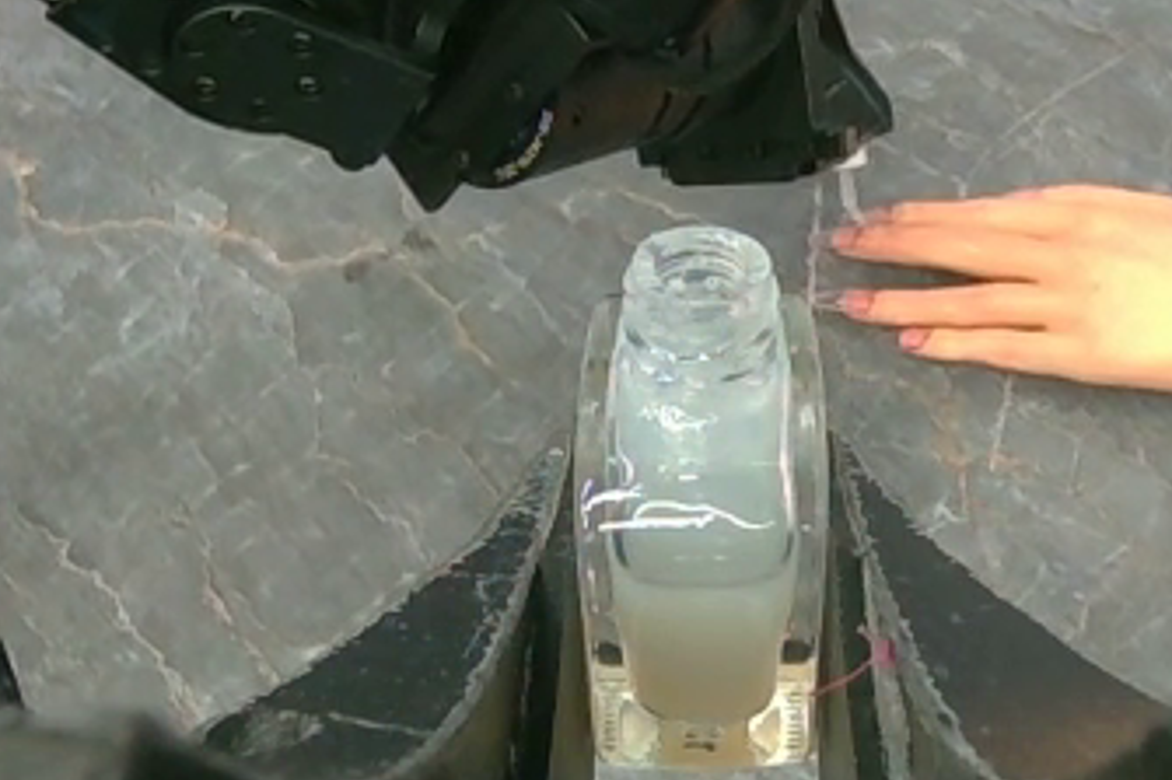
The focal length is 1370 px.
Operator: Whats the length of the bottle
Robot: I'd put the bottle at 0.049 metres.
Operator: Does the bottle surpass 0.04 metres in width? (yes/no)
Robot: no
